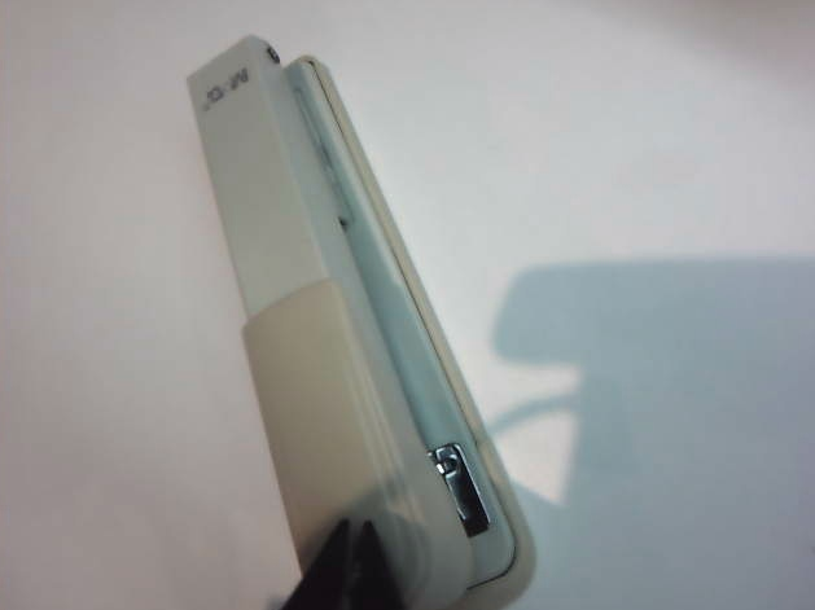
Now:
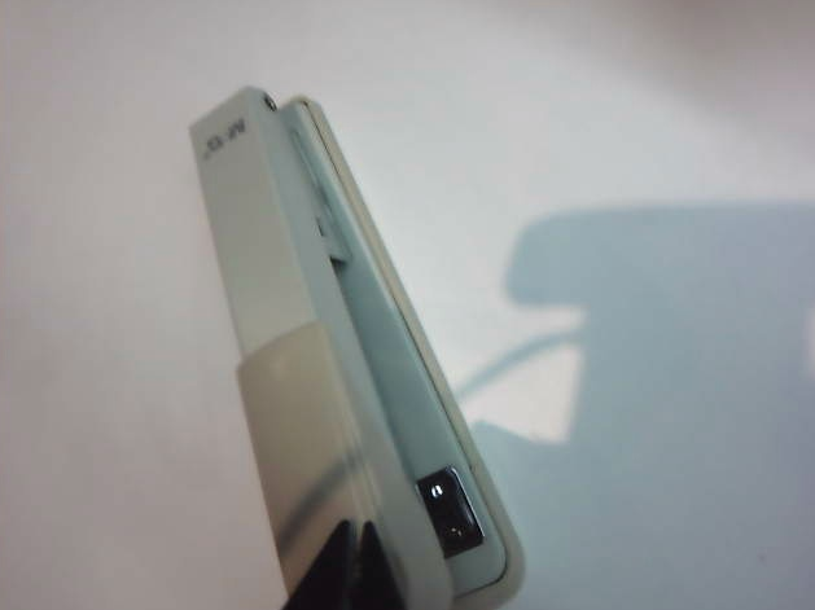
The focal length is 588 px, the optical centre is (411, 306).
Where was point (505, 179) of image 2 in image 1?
[522, 138]
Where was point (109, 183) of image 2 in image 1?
[105, 151]
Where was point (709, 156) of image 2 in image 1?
[744, 108]
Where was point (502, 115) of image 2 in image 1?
[519, 72]
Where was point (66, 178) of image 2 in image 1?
[62, 147]
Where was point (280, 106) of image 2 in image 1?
[284, 63]
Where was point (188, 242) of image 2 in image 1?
[183, 210]
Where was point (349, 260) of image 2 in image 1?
[353, 221]
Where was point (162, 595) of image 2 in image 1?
[135, 589]
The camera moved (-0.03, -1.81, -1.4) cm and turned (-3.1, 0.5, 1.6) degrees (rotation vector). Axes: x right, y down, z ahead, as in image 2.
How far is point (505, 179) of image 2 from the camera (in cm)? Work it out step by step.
In image 1: (522, 138)
Lens distortion: small
Without the rotation = (522, 138) rotated by (3.1, -0.5, -1.6) degrees = (513, 100)
Shift in y = 100 − 179 = -79 px
Pixels from centre = 100 − 306 = -206 px
Depth = (focal length × move down − pixels from centre × move ahead) / shift = (588 × (-1.81) − (-206) × (-1.4)) / (-79) = (-1064.28 − 288.4) / (-79) = -1352.68 / (-79) = 17.1 cm
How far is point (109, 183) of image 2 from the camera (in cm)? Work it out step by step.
In image 1: (105, 151)
Lens distortion: small
Without the rotation = (105, 151) rotated by (3.1, -0.5, -1.6) degrees = (89, 125)
Shift in y = 125 − 183 = -58 px
Pixels from centre = 125 − 306 = -181 px
Depth = (focal length × move down − pixels from centre × move ahead) / shift = (588 × (-1.81) − (-181) × (-1.4)) / (-58) = (-1064.28 − 253.4) / (-58) = -1317.68 / (-58) = 22.7 cm
